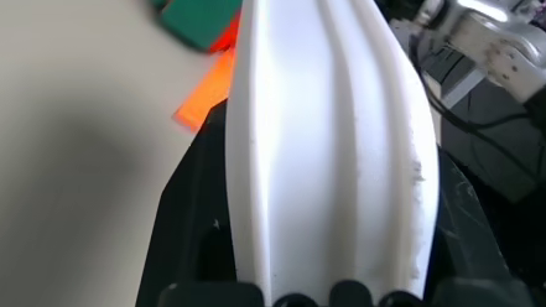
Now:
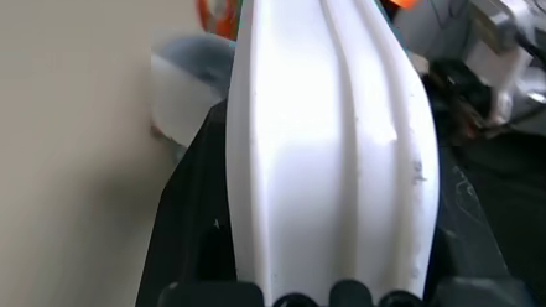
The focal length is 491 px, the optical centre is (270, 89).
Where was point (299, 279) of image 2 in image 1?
moved
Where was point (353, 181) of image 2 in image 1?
moved
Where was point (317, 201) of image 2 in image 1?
moved
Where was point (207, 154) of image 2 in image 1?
on the gripper
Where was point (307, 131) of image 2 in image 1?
moved
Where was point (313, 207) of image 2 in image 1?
moved
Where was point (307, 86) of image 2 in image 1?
moved
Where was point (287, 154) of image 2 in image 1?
moved
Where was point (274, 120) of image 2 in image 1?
moved
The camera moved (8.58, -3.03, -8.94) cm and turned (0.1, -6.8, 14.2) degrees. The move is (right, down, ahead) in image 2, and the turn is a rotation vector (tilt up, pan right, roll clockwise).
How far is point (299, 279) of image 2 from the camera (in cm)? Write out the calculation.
Match in image 1: it moved, so can't triangulate
Estimated depth ~ 7.2 cm
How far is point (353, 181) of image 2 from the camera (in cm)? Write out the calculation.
Match in image 1: it moved, so can't triangulate
Estimated depth ~ 7.4 cm
